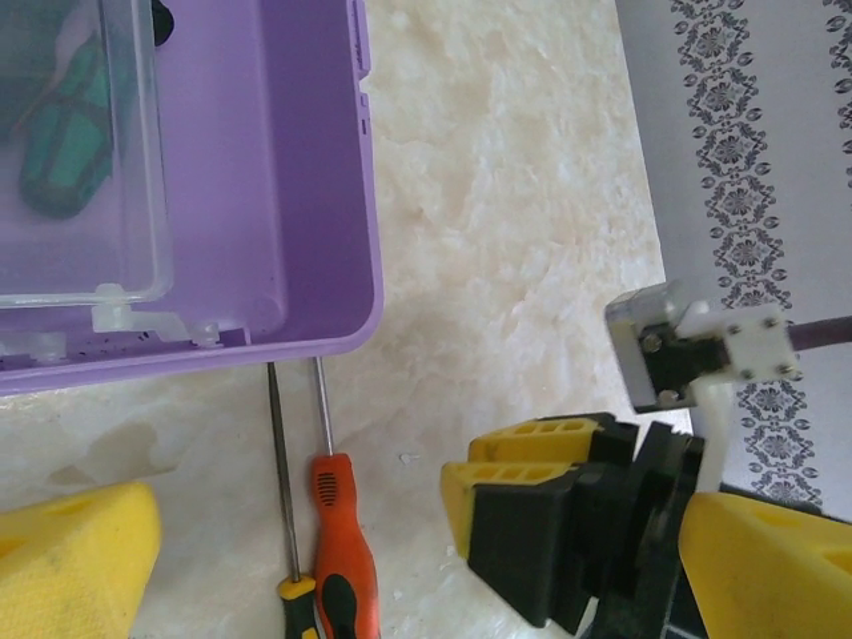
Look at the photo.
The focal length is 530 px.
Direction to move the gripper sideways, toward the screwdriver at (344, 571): left.
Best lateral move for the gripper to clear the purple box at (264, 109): right.
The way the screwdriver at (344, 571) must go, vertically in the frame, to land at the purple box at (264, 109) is up.
